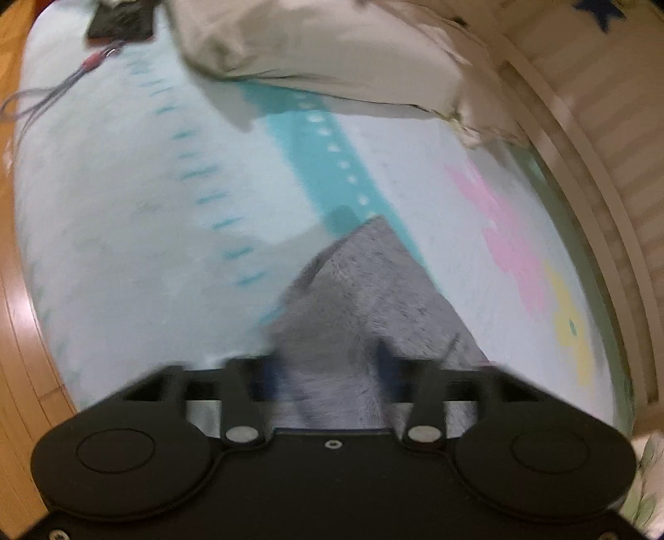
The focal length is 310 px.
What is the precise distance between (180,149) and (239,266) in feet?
0.278

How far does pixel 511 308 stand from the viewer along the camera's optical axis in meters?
0.347

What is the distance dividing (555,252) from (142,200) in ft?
2.820

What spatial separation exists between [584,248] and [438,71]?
1014 mm

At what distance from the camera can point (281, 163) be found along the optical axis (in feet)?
0.678

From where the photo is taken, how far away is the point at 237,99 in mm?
206

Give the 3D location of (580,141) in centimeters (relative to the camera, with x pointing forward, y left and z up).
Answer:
(76.0, -89.0, 46.8)

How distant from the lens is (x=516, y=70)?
79.3 cm

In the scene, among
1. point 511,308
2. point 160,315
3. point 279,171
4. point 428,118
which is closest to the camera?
point 160,315

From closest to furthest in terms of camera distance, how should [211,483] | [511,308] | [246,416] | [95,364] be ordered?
[211,483] → [246,416] → [95,364] → [511,308]

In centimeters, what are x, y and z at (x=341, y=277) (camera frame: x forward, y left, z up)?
(17.8, -0.5, -0.3)

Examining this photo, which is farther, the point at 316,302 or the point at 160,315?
the point at 316,302

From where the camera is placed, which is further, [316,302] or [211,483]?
[316,302]

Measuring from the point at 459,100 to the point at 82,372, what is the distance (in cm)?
66.2

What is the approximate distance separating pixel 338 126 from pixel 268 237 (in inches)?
6.14

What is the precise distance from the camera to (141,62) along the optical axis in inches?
6.45

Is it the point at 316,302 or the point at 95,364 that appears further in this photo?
the point at 316,302

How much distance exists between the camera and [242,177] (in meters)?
0.182

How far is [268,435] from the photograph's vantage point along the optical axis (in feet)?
0.198

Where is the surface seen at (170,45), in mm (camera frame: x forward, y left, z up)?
(184, 139, 195)

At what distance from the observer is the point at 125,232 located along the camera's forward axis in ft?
0.425

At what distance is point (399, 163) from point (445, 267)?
0.121 metres

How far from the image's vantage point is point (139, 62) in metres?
0.163
